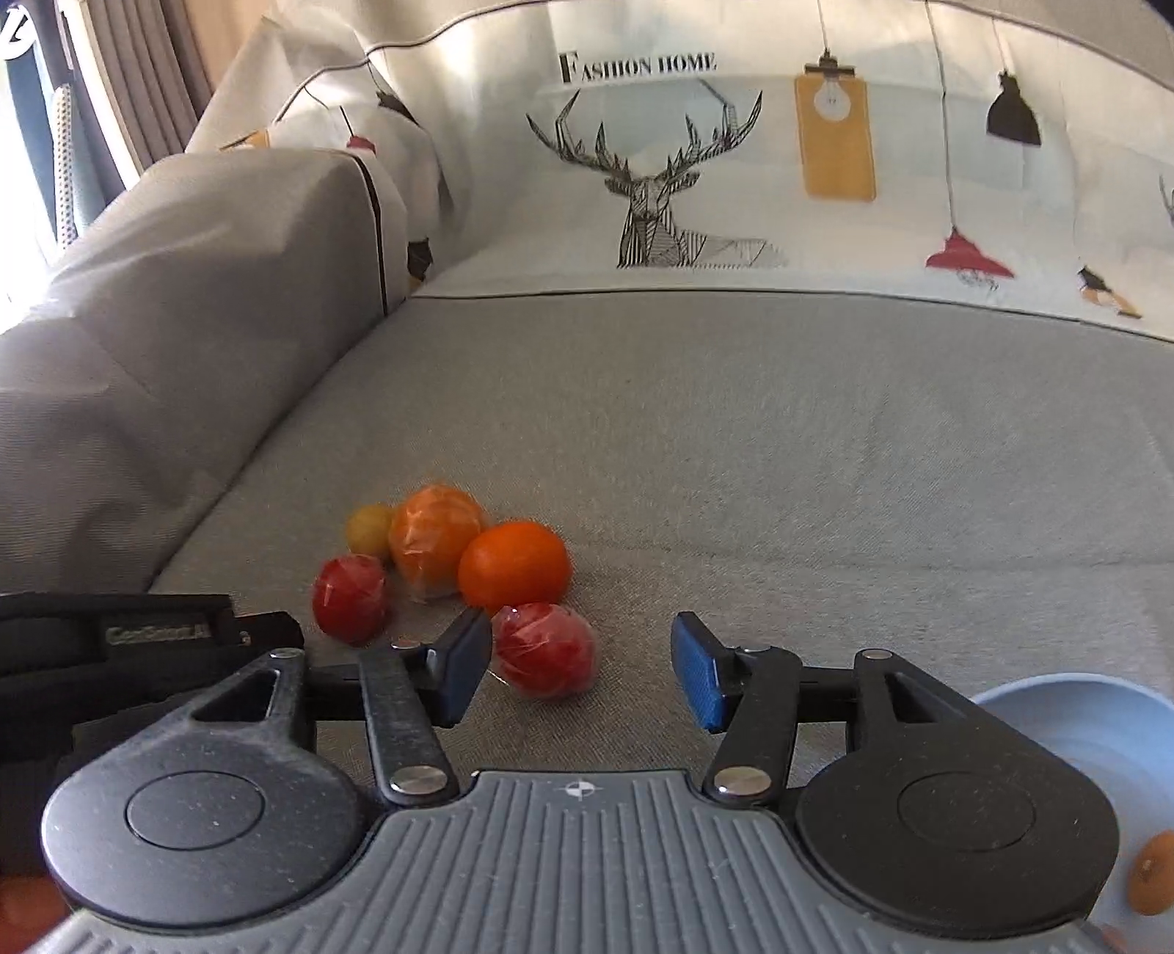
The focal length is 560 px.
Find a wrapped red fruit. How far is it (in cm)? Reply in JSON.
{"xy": [543, 649], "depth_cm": 15.9}
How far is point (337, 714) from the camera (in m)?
0.084
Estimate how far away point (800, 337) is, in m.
0.286
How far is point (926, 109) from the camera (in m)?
0.291
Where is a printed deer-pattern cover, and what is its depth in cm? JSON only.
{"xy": [698, 161], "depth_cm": 37.8}
